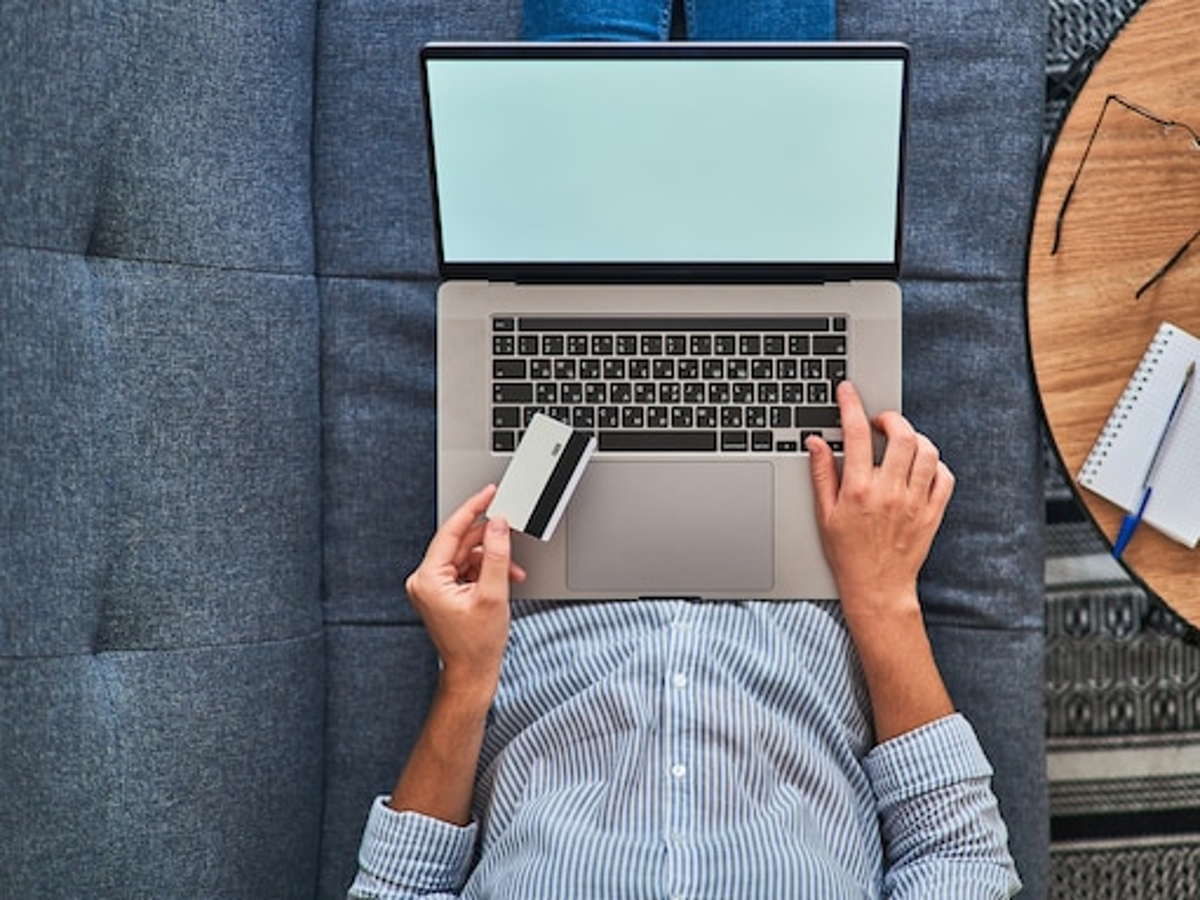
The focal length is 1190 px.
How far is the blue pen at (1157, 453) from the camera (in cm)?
111.2
